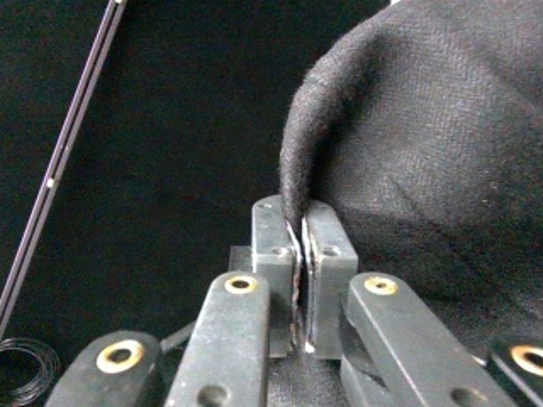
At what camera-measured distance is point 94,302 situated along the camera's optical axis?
1254mm

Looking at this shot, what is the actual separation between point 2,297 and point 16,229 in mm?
214

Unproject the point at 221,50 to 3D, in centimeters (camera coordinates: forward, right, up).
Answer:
(118.2, -16.2, 49.6)

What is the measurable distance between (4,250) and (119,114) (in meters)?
0.540

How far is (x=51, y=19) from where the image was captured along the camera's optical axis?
3.206ft

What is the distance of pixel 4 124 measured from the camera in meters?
0.996

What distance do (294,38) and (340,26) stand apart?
185 mm

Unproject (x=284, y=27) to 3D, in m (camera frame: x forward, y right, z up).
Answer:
(1.239, 0.042, 0.591)

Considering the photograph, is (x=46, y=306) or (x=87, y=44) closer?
(x=87, y=44)

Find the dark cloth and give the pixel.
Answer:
(302, 182)

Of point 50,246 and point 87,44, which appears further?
point 50,246

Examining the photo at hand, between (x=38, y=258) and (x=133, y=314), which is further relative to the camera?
(x=133, y=314)

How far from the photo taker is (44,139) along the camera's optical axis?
1.042m

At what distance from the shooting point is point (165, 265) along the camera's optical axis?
131.3 cm

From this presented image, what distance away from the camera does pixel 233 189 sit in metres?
1.331

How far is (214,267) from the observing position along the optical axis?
1.391 m

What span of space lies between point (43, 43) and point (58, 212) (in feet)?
1.609

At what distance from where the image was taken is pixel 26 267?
1.082 metres
